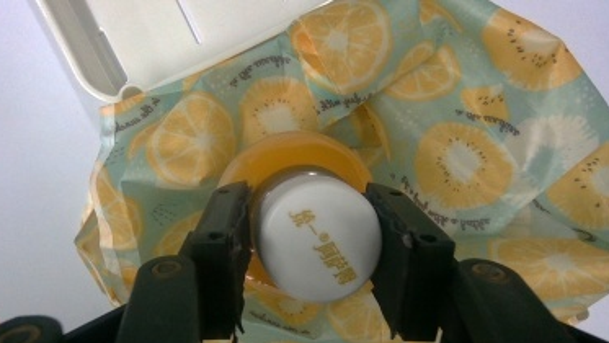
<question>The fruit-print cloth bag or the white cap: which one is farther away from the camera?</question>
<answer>fruit-print cloth bag</answer>
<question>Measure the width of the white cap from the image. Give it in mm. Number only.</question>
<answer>31</answer>
